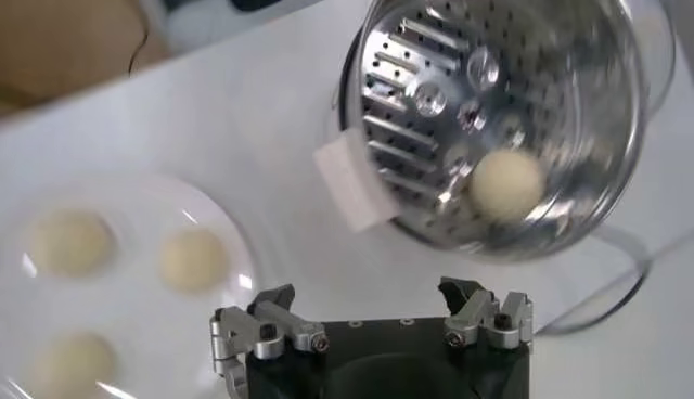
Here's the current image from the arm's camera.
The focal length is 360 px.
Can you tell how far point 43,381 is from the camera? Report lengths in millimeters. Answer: 423 millimeters
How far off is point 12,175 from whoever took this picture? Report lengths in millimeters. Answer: 417 millimeters
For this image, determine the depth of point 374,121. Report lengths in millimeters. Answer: 363 millimeters
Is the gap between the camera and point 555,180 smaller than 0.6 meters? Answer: yes
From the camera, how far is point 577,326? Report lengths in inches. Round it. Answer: 23 inches
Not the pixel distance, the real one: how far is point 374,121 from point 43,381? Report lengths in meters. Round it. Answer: 0.49 meters
